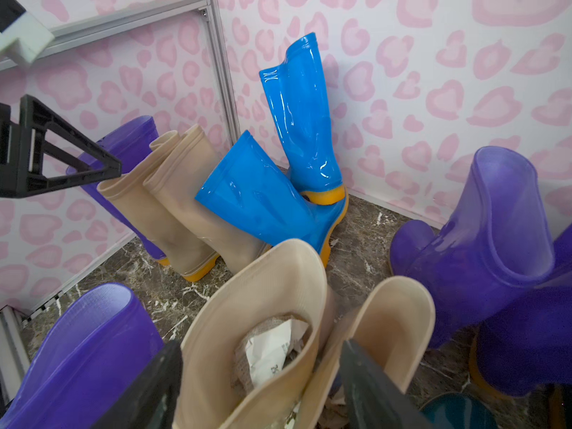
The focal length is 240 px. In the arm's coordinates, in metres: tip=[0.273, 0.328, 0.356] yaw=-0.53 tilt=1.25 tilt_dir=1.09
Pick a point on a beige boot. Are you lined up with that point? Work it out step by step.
Beige boot: pixel (191, 256)
Going straight down, the gripper lands at: (278, 403)
Gap right in the picture ~ -0.177 m
Gap up in the picture ~ 0.250 m
Picture right, in the arm's axes = (cos(yaw), sin(yaw)) = (cos(-0.53), sin(-0.53)) = (0.863, -0.506)
Picture up, in the arm's axes = (-sin(yaw), cos(yaw)) = (0.506, 0.863)
Move = gap right * picture right + gap up * picture up = -0.177 * (0.863, -0.506) + 0.250 * (0.506, 0.863) = (-0.026, 0.305) m
Goal = tip + move = (0.273, 0.328) + (-0.026, 0.305) = (0.247, 0.633) m
Length of the move = sqrt((-0.026)**2 + 0.305**2) = 0.306 m
Lined up (within 0.02 m)? 0.306 >= 0.02, so no
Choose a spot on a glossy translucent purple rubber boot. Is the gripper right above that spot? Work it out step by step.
Glossy translucent purple rubber boot: pixel (100, 344)
Going straight down, the gripper lands at: (278, 403)
Gap right in the picture ~ -0.144 m
Gap up in the picture ~ 0.035 m
Picture right, in the arm's axes = (cos(yaw), sin(yaw)) = (cos(-0.53), sin(-0.53)) = (0.863, -0.506)
Picture up, in the arm's axes = (-sin(yaw), cos(yaw)) = (0.506, 0.863)
Move = gap right * picture right + gap up * picture up = -0.144 * (0.863, -0.506) + 0.035 * (0.506, 0.863) = (-0.107, 0.103) m
Goal = tip + move = (0.273, 0.328) + (-0.107, 0.103) = (0.166, 0.431) m
Length of the move = sqrt((-0.107)**2 + 0.103**2) = 0.149 m
Lined up (within 0.02 m)? 0.149 >= 0.02, so no
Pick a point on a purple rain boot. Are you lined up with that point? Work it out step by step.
Purple rain boot: pixel (488, 256)
Going straight down, the gripper lands at: (278, 403)
Gap right in the picture ~ 0.180 m
Gap up in the picture ~ 0.089 m
Picture right, in the arm's axes = (cos(yaw), sin(yaw)) = (cos(-0.53), sin(-0.53)) = (0.863, -0.506)
Picture up, in the arm's axes = (-sin(yaw), cos(yaw)) = (0.506, 0.863)
Move = gap right * picture right + gap up * picture up = 0.180 * (0.863, -0.506) + 0.089 * (0.506, 0.863) = (0.200, -0.014) m
Goal = tip + move = (0.273, 0.328) + (0.200, -0.014) = (0.473, 0.314) m
Length of the move = sqrt(0.200**2 + (-0.014)**2) = 0.200 m
Lined up (within 0.02 m)? 0.200 >= 0.02, so no
